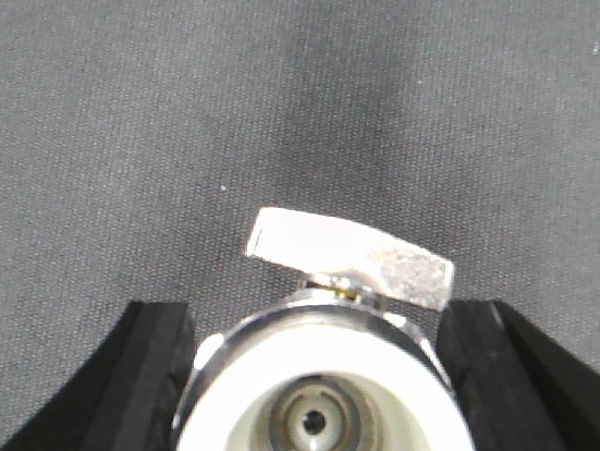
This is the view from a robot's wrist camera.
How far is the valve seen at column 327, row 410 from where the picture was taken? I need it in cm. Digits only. 10.2
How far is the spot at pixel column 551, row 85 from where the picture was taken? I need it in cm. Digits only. 23.0
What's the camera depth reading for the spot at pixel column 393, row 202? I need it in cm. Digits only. 22.9
